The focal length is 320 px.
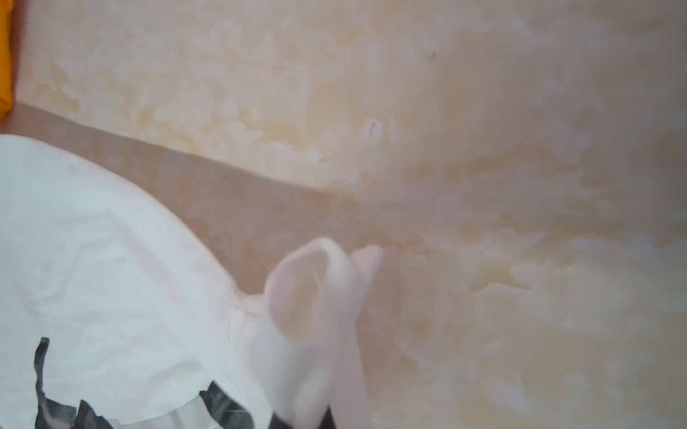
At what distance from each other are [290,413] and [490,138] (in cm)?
16.2

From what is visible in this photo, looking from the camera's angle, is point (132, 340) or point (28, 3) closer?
point (132, 340)

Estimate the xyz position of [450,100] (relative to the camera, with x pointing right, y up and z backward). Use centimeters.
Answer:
(5.7, 5.8, -18.8)

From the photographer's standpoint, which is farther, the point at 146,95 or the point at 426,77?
the point at 146,95

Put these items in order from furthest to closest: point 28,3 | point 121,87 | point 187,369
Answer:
point 28,3 → point 121,87 → point 187,369

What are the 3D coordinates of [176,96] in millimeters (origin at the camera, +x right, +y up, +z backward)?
(-121, 79, -219)

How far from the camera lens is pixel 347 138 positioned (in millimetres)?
196

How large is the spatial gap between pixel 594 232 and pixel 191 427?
26.1cm

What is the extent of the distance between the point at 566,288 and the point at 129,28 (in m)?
0.323

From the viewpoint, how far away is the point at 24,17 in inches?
9.82

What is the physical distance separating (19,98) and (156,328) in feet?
0.759

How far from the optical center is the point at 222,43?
21.4cm

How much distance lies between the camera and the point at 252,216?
20.4cm

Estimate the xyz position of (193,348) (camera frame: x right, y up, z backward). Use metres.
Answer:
(-0.102, -0.085, -0.203)

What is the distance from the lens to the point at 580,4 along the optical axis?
0.591ft

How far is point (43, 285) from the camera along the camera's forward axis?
235 mm

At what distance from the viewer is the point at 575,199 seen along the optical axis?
0.176 meters

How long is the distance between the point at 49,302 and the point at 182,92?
0.650 ft

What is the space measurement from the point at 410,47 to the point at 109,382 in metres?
0.302

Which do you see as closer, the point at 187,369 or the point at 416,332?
the point at 416,332

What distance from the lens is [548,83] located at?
181 millimetres

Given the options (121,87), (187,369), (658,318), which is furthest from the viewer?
(121,87)

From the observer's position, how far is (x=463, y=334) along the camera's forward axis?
0.594ft
